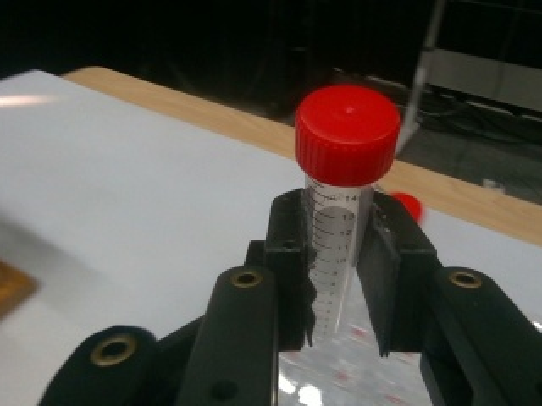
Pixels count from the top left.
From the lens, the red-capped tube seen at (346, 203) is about 72 millimeters away.
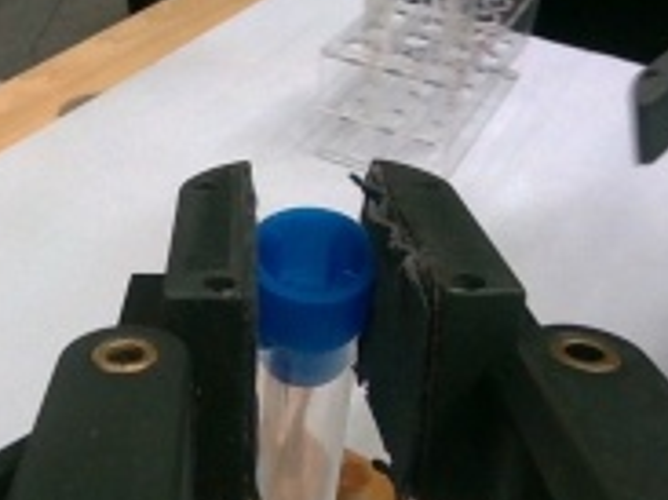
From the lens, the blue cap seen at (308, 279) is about 94 millimeters away.
